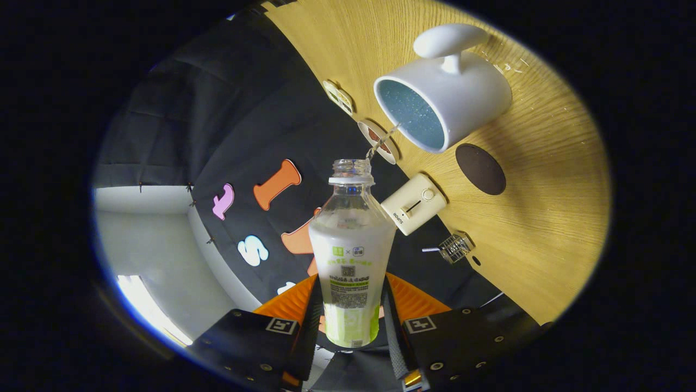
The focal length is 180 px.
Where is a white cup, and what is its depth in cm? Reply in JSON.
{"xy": [441, 96], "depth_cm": 5.8}
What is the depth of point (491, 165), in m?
0.154
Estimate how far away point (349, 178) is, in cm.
10.7
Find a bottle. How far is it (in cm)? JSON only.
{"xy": [351, 226], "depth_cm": 9.9}
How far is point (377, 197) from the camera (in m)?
0.696
